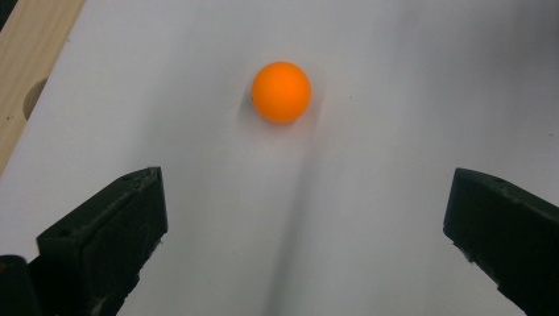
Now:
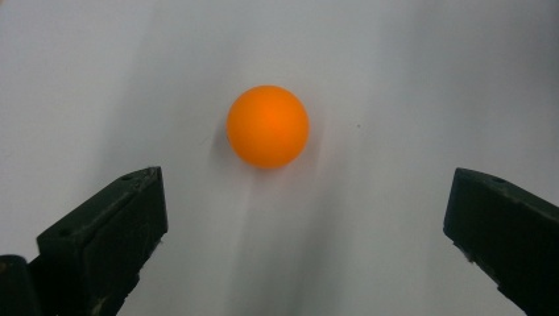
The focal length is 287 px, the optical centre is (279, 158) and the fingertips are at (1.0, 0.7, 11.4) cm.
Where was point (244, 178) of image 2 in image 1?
[261, 133]
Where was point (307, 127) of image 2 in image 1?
[310, 93]
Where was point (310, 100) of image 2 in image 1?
[315, 78]
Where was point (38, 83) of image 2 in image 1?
[107, 61]
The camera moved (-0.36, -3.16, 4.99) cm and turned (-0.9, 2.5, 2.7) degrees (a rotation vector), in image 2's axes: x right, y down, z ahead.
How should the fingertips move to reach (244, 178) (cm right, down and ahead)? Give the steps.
Same point in image 1: (261, 133)
Lens distortion: small
Without the rotation = (261, 133) rotated by (0.9, -2.5, -2.7) degrees = (247, 130)
Disparity in y = 130 − 178 = -48 px
Pixels from centre = 130 − 158 = -28 px
Depth = (focal length × move down − pixels from centre × move ahead) / disparity = (287 × (-3.16) − (-28) × 4.99) / (-48) = (-906.92 − (-139.72)) / (-48) = -767.2 / (-48) = 16.0 cm
Right of the camera = (x − centre x) × depth / focal length = (244 − 279) × 16.0 / 287 = -2.0 cm
Down from the camera = (y − centre y) × depth / focal length = (178 − 158) × 16.0 / 287 = 1.1 cm
Offset = (right, down, depth) − fingertips = (-2.0, 1.1, 16.0) − (1.0, 0.7, 11.4) = (-3.0, 0.4, 4.6) cm
Between the fingers? no
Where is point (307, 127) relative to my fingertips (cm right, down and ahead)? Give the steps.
Same point in image 1: (310, 93)
Lens distortion: small
Without the rotation = (310, 93) rotated by (0.9, -2.5, -2.7) degrees = (294, 87)
Disparity in y = 87 − 127 = -40 px
Pixels from centre = 87 − 158 = -71 px
Depth = (focal length × move down − pixels from centre × move ahead) / disparity = (287 × (-3.16) − (-71) × 4.99) / (-40) = (-906.92 − (-354.29)) / (-40) = -552.63 / (-40) = 13.8 cm
Right of the camera = (x − centre x) × depth / focal length = (307 − 279) × 13.8 / 287 = 1.3 cm
Down from the camera = (y − centre y) × depth / focal length = (127 − 158) × 13.8 / 287 = -1.5 cm
Offset = (right, down, depth) − fingertips = (1.3, -1.5, 13.8) − (1.0, 0.7, 11.4) = (0.3, -2.2, 2.4) cm
Between the fingers? no
